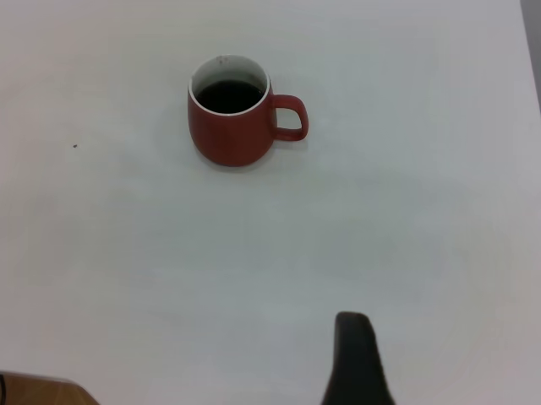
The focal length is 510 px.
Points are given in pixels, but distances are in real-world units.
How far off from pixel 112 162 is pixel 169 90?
115 millimetres

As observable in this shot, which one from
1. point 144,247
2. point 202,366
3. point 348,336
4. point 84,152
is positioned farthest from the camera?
point 84,152

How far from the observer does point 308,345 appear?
1.536 feet

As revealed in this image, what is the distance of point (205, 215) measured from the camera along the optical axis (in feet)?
1.735

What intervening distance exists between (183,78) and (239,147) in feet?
0.489

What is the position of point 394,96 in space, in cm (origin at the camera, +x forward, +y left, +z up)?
(61.6, -15.3, 13.2)

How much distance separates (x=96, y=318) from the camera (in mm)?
474

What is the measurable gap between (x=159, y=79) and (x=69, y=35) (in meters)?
0.135

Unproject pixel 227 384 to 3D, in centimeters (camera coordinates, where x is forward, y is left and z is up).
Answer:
(44.9, 3.3, -15.5)

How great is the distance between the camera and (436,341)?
18.69 inches

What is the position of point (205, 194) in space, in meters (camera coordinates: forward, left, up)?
(0.541, 0.063, 0.013)

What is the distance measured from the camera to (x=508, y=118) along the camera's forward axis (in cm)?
60.5

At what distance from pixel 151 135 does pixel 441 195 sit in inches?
12.71

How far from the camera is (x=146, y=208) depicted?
0.530 m

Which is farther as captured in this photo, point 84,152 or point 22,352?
point 84,152

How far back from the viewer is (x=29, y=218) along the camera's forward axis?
0.521 metres

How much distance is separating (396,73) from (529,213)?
0.736 ft

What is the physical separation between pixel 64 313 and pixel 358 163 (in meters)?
0.335

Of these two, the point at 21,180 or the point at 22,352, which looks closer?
the point at 22,352

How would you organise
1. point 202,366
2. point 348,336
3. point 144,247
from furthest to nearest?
point 144,247 → point 202,366 → point 348,336

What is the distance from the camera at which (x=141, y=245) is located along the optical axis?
511 mm

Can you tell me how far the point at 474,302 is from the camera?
19.46 inches
